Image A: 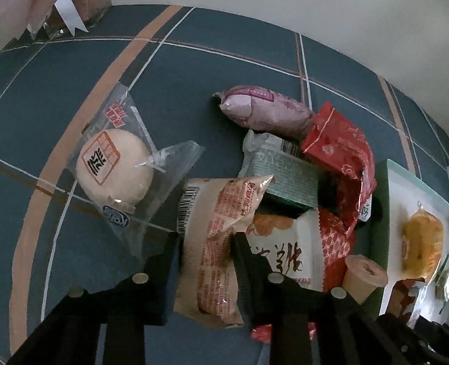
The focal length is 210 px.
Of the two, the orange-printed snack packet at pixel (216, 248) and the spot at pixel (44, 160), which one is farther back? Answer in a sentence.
I'd go with the spot at pixel (44, 160).

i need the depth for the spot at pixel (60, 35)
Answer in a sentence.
The depth is 26.1 centimeters.

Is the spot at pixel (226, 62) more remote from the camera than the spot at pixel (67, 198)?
Yep

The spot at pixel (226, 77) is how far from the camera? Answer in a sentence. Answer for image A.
It's roughly 26.9 centimeters from the lens.

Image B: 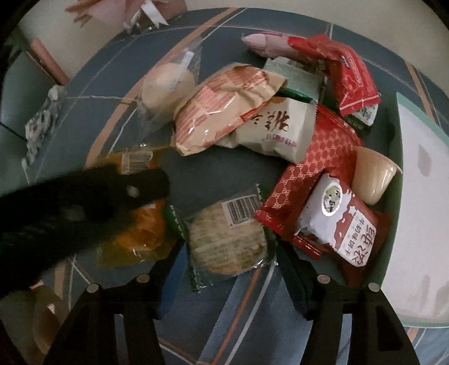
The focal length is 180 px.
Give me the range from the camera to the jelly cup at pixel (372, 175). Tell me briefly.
10.2 centimeters, roughly.

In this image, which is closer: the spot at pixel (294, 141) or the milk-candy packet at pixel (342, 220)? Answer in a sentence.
The nearer one is the milk-candy packet at pixel (342, 220).

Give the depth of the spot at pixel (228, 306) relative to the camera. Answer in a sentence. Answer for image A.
It's 10.3 centimeters away.

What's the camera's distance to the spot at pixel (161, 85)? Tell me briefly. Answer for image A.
Roughly 24.4 centimeters.

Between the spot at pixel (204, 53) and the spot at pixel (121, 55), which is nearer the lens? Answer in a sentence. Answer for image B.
Pretty sure it's the spot at pixel (204, 53).

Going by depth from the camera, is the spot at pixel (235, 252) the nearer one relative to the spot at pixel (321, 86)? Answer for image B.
Yep

